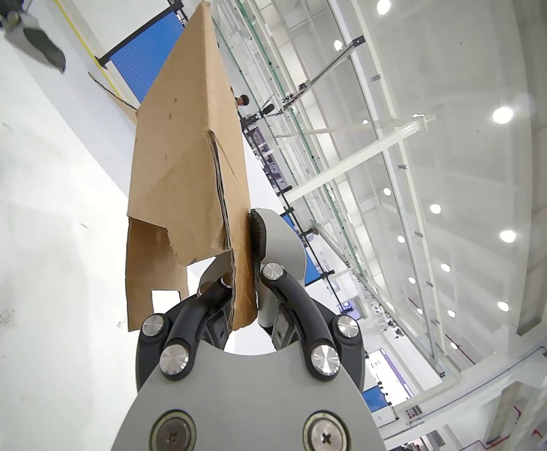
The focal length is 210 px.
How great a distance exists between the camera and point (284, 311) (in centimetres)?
8.3

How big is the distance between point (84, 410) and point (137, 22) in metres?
3.020

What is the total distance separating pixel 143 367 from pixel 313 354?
0.053 m

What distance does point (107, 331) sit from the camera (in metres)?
0.275

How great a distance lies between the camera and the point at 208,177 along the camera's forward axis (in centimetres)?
8.7

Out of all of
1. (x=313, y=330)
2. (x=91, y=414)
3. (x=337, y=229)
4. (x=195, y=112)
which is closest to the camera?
(x=313, y=330)

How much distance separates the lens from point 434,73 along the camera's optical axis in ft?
9.795

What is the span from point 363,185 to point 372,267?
251.3 centimetres

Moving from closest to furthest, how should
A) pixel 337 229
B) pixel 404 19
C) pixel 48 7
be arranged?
pixel 48 7
pixel 404 19
pixel 337 229

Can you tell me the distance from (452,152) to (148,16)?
15.910 feet

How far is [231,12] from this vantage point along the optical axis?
3.792 m

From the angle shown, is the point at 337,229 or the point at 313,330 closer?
the point at 313,330

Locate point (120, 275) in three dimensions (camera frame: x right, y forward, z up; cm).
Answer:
(-22.6, 34.3, -9.2)

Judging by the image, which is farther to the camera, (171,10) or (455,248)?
(455,248)

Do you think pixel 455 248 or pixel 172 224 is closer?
pixel 172 224

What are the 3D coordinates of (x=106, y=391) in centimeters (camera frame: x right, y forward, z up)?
(-17.7, 23.4, -20.2)

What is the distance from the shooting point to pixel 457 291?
4917 mm

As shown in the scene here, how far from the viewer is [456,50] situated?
2584mm

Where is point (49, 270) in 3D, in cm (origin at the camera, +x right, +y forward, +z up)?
(-25.6, 25.0, -6.3)

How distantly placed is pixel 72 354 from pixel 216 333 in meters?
0.258

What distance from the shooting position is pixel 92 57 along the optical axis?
6.833 feet

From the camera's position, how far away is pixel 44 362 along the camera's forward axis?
197mm

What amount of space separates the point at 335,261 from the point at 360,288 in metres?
1.219
